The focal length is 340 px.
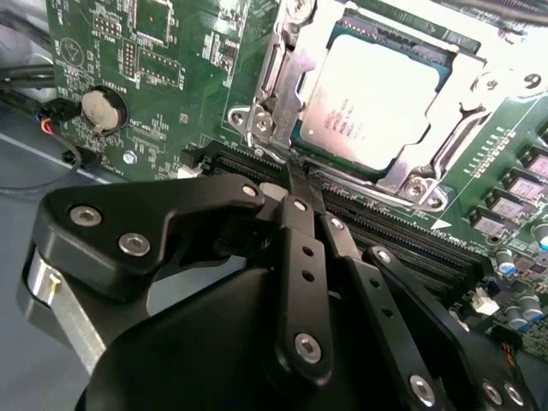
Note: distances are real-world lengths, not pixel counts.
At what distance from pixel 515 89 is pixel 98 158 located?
0.638ft

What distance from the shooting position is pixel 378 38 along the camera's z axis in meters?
0.114

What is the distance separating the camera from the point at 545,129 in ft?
0.393

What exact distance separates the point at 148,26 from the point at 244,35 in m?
0.042

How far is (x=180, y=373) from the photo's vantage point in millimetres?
56

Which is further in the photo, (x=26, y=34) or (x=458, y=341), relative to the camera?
(x=26, y=34)

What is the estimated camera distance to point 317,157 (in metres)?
0.147

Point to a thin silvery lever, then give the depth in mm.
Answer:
(271, 80), 132 mm

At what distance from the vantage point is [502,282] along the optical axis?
149 millimetres

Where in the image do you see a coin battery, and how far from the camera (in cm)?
(102, 109), 16.3 cm

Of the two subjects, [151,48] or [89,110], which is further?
[89,110]

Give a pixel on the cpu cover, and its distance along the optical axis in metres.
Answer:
(481, 81), 0.112 metres

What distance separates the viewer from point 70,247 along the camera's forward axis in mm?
65

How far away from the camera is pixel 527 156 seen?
0.124m

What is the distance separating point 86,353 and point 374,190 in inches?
4.86

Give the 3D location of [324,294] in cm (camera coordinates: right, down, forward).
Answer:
(1.2, 2.1, 8.0)

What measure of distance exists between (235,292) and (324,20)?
0.307 ft

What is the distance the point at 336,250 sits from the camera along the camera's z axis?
0.354ft

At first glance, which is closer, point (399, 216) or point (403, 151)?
point (403, 151)

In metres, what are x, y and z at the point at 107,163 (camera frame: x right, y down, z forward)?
(-0.093, -0.022, 0.191)
